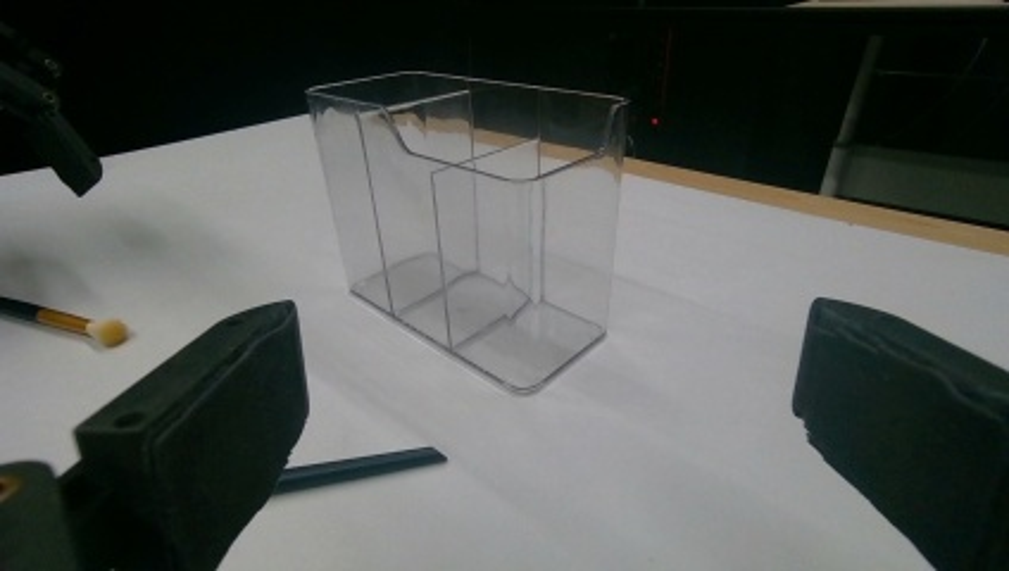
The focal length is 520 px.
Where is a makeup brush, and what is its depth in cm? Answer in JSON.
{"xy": [105, 329], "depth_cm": 23.4}
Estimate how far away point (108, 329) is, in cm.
23.5
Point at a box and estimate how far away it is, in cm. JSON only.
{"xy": [429, 212], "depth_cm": 19.2}
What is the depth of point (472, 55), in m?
1.434
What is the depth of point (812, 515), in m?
0.154
